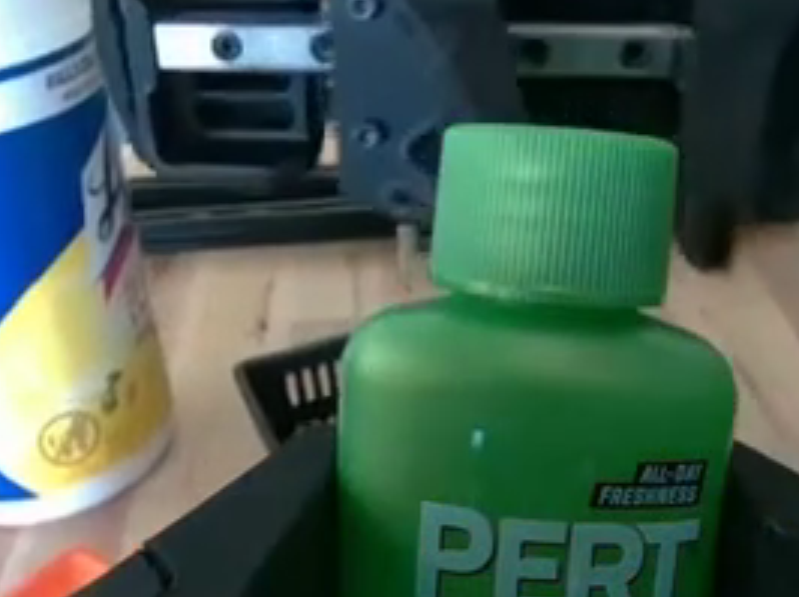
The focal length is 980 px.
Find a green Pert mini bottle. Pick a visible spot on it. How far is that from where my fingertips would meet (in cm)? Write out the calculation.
Where the fingertips would meet: at (518, 493), depth ≈ 11.0 cm
Green Pert mini bottle: at (536, 406), depth ≈ 8.7 cm
Ahead = object depth - fingertip depth = 8.7 - 11.0 = -2.3 cm
Right of the fingertips ≈ 0.0 cm
Down from the fingertips ≈ -1.2 cm
Straight-line distance = √(ahead² + right² + down²) = √((-2.3)² + 0.0² + (-1.2)²) = 2.6 cm
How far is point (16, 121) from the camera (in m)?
0.320
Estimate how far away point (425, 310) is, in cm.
9.4
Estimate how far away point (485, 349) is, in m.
0.089
